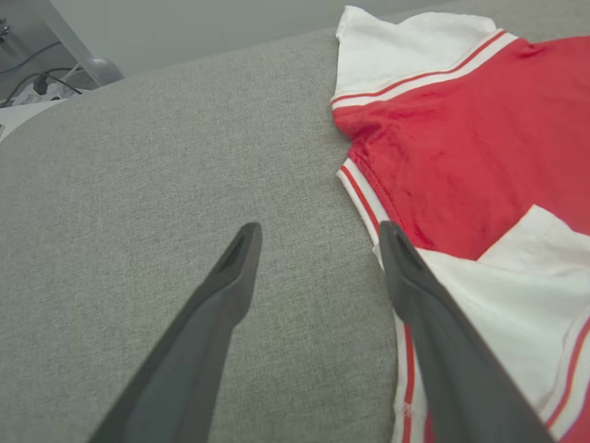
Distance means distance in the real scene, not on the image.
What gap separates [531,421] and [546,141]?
22.0cm

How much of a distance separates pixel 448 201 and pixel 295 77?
164 mm

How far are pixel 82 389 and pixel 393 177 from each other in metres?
0.222

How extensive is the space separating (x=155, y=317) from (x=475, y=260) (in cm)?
19.0

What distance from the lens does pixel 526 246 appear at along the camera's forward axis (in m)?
0.154

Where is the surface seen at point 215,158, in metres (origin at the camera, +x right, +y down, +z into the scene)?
(-0.059, -0.047, 0.224)

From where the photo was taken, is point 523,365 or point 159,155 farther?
point 159,155

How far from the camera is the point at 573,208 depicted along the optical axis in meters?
0.174

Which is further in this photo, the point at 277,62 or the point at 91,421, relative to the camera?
the point at 277,62

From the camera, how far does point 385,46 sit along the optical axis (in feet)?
0.826

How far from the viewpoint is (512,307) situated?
14.7 centimetres

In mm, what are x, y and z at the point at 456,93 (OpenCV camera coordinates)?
(123, -97, 217)

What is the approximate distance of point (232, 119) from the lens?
0.783ft

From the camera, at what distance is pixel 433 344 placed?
6.5cm

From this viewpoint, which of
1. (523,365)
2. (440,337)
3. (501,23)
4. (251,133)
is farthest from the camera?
(501,23)

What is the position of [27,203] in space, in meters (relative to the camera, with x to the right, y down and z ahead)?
(-0.212, -0.014, 0.240)

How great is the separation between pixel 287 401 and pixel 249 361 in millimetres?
28

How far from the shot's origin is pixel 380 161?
190mm

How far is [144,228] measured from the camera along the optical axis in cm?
20.8

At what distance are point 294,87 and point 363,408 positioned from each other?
232 mm

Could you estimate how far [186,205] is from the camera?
0.210 meters

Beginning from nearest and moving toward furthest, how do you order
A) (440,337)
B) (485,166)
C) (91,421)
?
(440,337)
(91,421)
(485,166)

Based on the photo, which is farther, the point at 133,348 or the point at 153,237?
the point at 153,237
